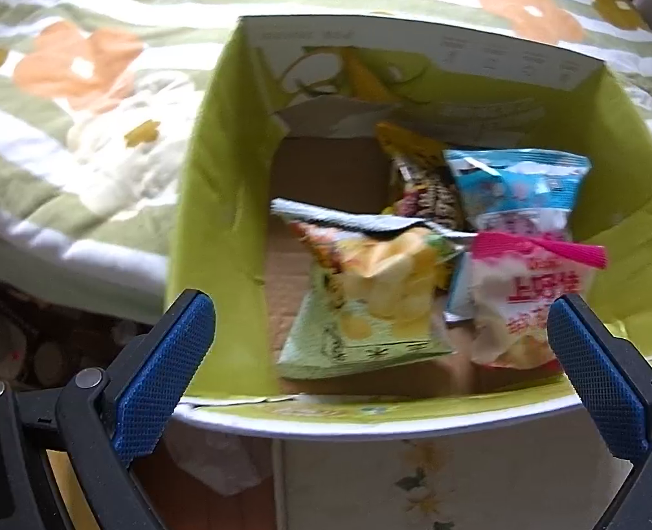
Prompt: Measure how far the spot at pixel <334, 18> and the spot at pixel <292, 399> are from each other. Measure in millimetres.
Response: Straight line: 262 mm.

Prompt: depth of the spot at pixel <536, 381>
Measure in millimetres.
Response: It's about 264 mm away.

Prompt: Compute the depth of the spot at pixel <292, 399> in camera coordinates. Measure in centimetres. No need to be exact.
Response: About 25 cm from the camera.

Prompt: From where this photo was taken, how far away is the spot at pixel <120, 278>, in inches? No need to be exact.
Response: 20 in.

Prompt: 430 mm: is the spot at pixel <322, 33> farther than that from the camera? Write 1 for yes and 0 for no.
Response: 0

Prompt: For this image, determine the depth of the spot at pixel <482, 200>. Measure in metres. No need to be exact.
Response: About 0.26 m.

